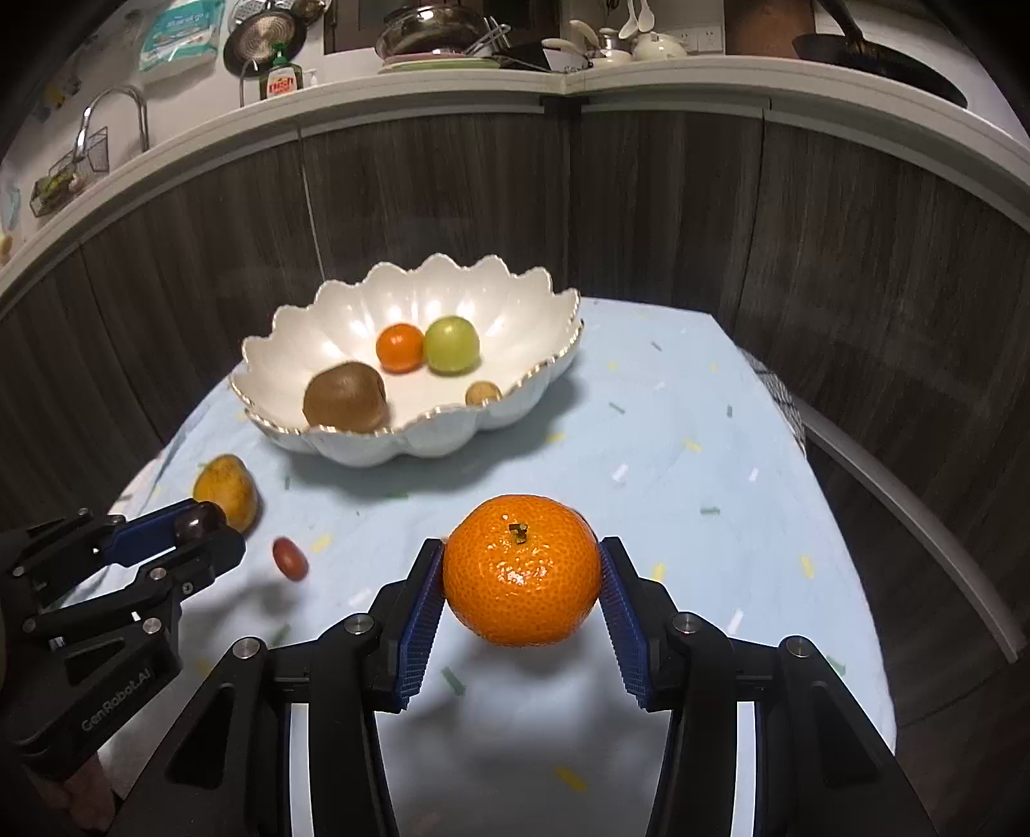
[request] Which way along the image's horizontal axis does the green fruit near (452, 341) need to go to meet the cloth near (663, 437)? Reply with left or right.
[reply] right
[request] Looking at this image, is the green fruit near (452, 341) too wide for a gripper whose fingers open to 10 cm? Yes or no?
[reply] no
